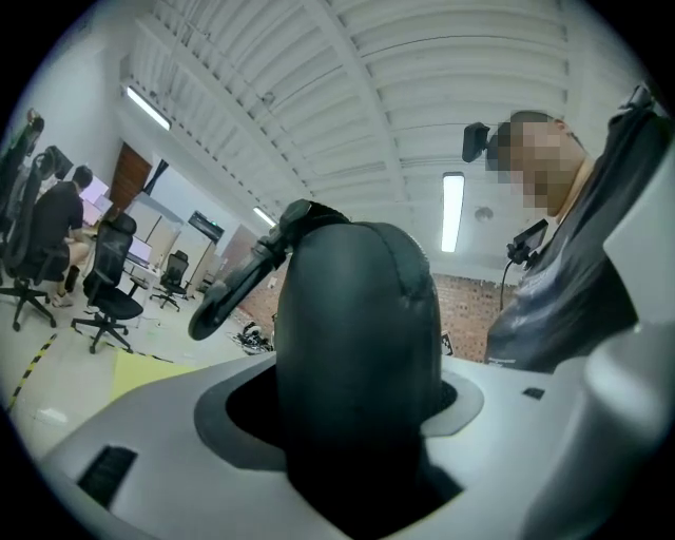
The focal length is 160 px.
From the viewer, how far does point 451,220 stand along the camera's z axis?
1.439 meters

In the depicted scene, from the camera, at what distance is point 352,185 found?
2051 millimetres

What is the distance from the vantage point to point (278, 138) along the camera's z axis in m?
1.651

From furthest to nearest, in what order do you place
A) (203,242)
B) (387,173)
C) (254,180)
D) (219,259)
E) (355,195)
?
(219,259) → (203,242) → (254,180) → (355,195) → (387,173)

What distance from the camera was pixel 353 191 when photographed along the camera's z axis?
7.054 ft

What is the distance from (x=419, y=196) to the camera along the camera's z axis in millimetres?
1804

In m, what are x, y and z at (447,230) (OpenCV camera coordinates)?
(1.212, -0.456, 1.573)

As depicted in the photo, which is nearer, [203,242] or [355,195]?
[355,195]

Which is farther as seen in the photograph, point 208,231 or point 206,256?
point 208,231

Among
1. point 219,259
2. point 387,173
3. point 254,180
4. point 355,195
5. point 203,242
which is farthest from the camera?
point 219,259

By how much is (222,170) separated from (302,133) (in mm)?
2165

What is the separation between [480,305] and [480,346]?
1.976ft

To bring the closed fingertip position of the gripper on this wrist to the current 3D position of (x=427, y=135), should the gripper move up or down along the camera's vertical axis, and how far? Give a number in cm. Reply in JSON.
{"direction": "up", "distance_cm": 132.6}

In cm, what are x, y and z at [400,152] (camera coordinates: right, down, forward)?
(63.1, -124.8, 139.3)

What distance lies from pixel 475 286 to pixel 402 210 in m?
1.643

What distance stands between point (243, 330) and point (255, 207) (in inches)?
122.03

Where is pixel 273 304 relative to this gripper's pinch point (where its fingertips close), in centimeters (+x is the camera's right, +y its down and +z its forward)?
(-168.6, 79.5, 369.8)

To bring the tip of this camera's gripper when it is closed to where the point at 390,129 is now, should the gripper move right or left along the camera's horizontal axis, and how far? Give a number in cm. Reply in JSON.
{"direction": "right", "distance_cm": 48.1}

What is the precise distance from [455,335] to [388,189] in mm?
2240

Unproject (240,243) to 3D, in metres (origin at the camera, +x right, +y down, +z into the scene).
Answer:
(-4.554, -1.274, 6.585)

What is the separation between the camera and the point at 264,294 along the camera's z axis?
414.6cm

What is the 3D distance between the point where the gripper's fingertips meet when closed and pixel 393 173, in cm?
183.1

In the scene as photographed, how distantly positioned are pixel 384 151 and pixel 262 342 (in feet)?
13.068

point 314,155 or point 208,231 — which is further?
point 208,231

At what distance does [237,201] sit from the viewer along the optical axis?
3.156m

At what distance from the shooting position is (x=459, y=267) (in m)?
2.282

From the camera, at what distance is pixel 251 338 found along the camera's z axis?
124.02 inches
